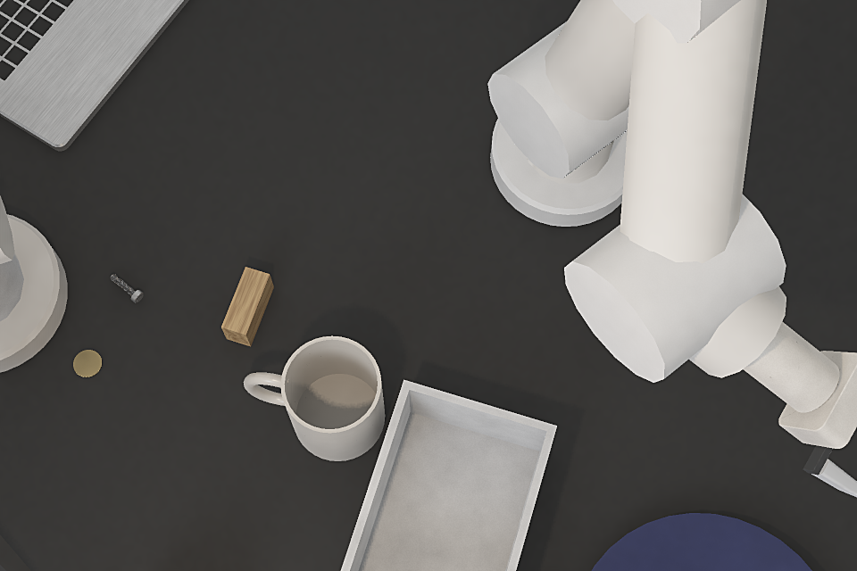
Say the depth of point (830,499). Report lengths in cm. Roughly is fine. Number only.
110
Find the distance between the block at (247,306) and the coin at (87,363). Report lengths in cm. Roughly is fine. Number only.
15
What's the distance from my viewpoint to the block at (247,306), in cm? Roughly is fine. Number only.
112
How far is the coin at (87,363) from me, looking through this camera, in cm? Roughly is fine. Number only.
113
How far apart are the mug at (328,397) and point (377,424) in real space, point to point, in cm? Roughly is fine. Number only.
7
